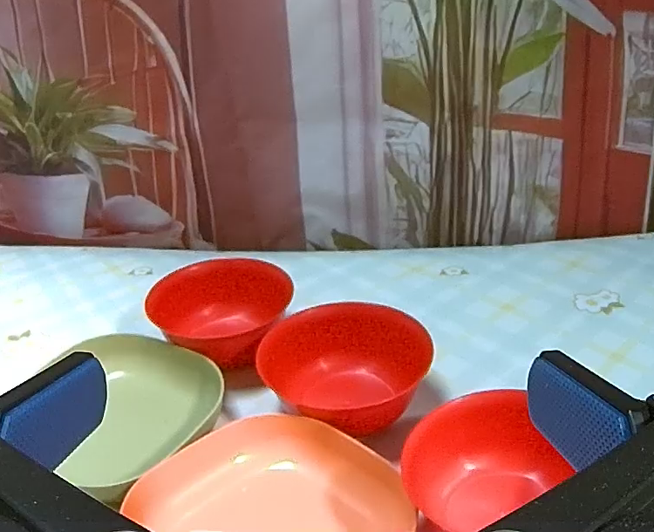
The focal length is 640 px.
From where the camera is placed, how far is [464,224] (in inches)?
28.01

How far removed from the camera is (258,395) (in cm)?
47.7

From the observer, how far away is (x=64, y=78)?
69.3 cm

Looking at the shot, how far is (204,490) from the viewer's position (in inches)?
15.00

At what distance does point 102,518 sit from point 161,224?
73.6 centimetres

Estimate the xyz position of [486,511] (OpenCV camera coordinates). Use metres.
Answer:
(0.092, 0.144, 0.355)

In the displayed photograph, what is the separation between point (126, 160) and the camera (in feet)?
2.41

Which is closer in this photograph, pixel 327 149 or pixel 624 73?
pixel 624 73

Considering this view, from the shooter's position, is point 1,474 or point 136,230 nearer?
point 1,474

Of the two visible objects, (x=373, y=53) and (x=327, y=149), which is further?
(x=327, y=149)

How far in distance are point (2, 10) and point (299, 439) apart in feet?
1.98

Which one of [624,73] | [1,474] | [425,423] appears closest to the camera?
[1,474]

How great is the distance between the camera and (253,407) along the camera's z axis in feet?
1.53

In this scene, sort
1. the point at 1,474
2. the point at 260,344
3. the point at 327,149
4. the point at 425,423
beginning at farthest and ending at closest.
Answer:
1. the point at 327,149
2. the point at 260,344
3. the point at 425,423
4. the point at 1,474

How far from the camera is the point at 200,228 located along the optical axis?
0.77 meters

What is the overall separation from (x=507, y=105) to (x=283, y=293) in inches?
12.25

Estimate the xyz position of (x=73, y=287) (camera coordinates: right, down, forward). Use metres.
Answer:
(-0.256, 0.025, 0.629)

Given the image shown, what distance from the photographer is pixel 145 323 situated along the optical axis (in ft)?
1.86

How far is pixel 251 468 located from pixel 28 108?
548 mm

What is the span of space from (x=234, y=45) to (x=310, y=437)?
1.408 feet

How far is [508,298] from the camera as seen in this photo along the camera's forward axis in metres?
0.56

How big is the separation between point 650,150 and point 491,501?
1.484 feet

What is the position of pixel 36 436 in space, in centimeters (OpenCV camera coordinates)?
(-4.9, 3.0, 10.1)
